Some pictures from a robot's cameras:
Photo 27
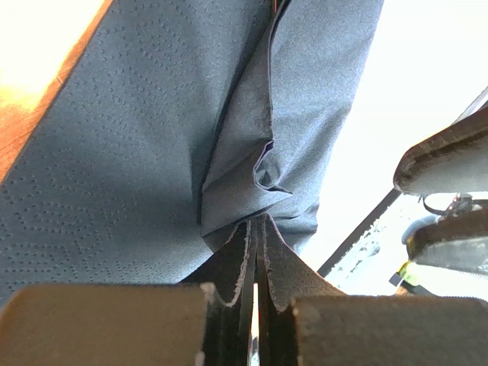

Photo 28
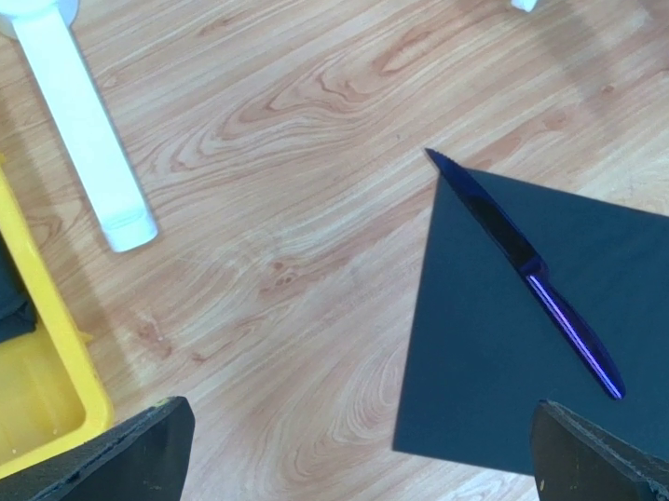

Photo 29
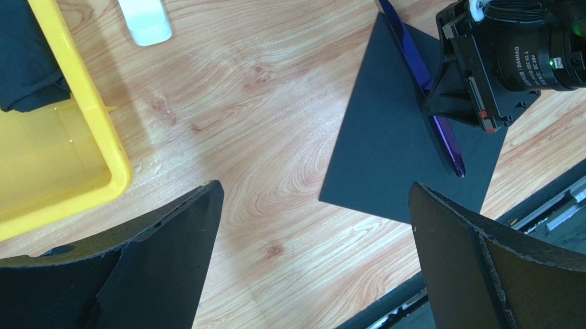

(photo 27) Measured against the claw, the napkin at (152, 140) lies left.
